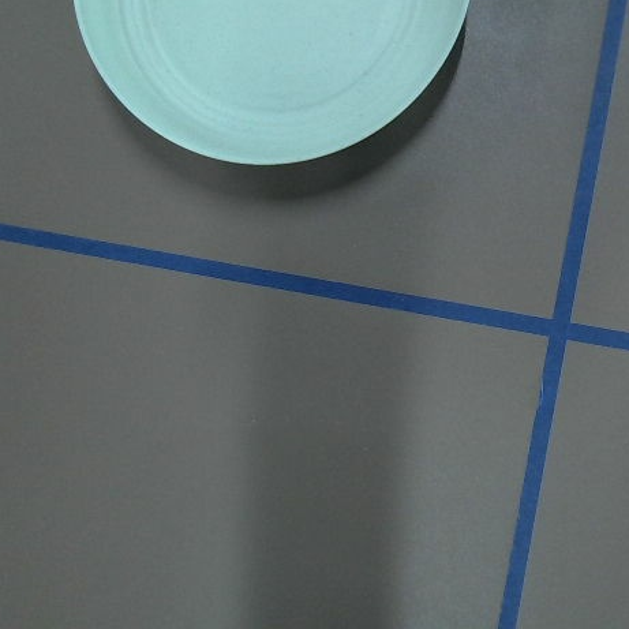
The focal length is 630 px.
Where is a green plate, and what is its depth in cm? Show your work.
Location: (249, 68)
Opposite edges: (98, 68), (438, 68)
Apparent size = 438 - 98 = 340 px
True size ~ 19.4 cm
Distance = focal length * true size / apparent size = 630 * 19.4 / 340 = 35.9 cm
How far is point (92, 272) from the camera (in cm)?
39.1
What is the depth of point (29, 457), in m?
0.394
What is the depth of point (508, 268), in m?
0.373
